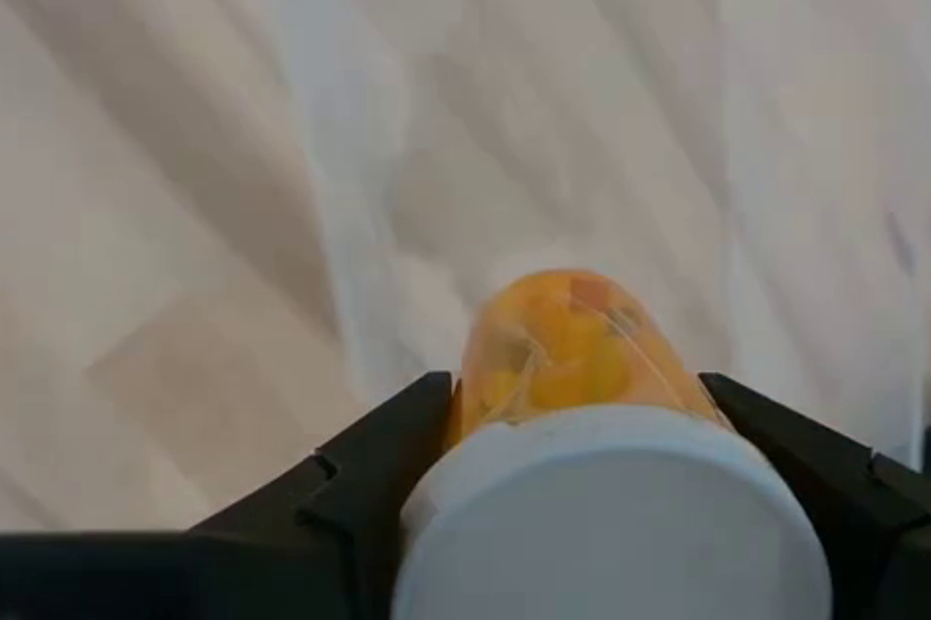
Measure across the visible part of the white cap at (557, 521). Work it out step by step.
True size ≈ 4.3 cm
Edge pixels: (403, 521), (807, 521)
Size in pixels = 807 - 403 = 404 px
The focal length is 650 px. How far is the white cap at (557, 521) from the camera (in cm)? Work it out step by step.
Depth = focal length · true size / size in pixels = 650 · 4.3 / 404 = 6.9 cm
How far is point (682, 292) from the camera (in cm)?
23.4
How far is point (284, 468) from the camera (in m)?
0.234
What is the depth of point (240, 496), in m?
0.234
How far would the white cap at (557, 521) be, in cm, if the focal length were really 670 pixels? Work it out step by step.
Depth = focal length · true size / size in pixels = 670 · 4.3 / 404 = 7.1 cm
